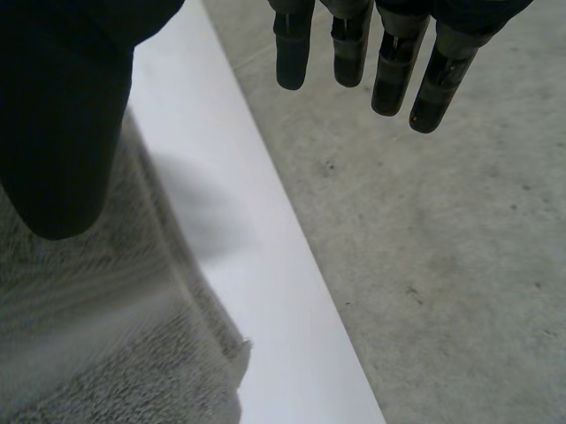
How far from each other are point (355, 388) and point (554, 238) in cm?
30.7

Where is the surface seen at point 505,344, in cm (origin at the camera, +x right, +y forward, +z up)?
(28.5, 43.6, -17.1)

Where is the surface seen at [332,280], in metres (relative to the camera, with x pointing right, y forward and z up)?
(0.076, 0.503, -0.103)

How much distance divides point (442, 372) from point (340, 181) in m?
0.29

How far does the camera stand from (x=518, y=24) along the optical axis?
425 millimetres

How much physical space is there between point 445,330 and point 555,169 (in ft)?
0.80

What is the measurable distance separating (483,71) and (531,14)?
3.18 inches

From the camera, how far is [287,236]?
450mm

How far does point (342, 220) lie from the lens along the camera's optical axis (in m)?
0.50

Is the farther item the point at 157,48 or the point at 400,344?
the point at 400,344

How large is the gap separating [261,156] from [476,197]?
11.29 inches

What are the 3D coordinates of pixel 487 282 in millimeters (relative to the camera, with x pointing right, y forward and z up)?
(265, 441, -93)

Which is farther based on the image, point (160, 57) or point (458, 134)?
point (458, 134)

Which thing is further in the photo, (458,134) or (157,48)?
(458,134)

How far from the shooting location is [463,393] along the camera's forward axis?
453 millimetres

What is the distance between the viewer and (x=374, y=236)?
48.5cm

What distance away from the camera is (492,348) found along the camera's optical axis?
1.448 feet

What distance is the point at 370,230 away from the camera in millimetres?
486

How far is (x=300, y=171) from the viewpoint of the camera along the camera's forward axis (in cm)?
51.6

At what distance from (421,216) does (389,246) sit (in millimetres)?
58

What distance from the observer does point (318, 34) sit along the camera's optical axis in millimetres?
503
